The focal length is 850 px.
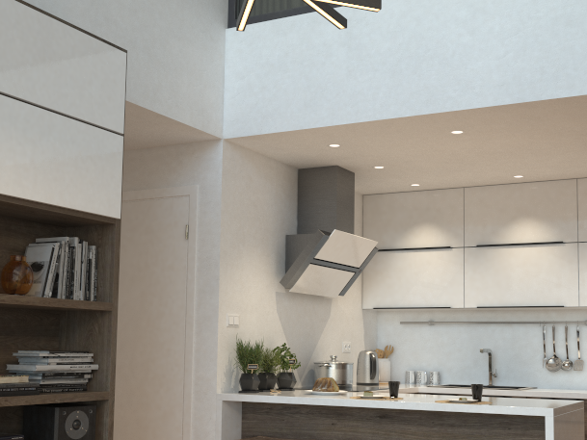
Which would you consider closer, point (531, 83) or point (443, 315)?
point (531, 83)

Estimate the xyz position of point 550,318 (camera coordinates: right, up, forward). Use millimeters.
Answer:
(1983, -757, 6518)

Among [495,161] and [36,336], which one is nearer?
[36,336]

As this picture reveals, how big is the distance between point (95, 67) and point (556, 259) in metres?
3.84

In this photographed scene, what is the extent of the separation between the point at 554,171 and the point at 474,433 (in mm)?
2328

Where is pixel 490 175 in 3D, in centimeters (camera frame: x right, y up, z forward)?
(143, 32, 623)

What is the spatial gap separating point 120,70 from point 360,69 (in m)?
1.51

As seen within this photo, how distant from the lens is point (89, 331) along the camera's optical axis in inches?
153

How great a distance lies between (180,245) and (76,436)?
74.5 inches

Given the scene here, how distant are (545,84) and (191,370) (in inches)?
103

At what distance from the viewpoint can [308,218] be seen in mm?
6026

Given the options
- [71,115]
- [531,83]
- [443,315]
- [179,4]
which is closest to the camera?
[71,115]

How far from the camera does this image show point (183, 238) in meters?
5.34

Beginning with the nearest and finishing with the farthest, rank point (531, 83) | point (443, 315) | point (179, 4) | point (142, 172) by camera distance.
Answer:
point (531, 83) < point (179, 4) < point (142, 172) < point (443, 315)

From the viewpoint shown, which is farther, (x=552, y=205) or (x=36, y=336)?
(x=552, y=205)

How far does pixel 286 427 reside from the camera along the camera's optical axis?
16.6ft

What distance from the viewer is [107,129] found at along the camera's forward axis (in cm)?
387

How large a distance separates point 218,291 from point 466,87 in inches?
73.9

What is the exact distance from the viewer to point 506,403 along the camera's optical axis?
4.42 metres

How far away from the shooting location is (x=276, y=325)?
5.73 metres

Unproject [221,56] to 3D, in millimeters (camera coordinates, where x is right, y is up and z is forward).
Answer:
(-445, 1008, 5341)

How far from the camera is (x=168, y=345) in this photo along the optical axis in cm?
528

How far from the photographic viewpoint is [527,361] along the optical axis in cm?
656
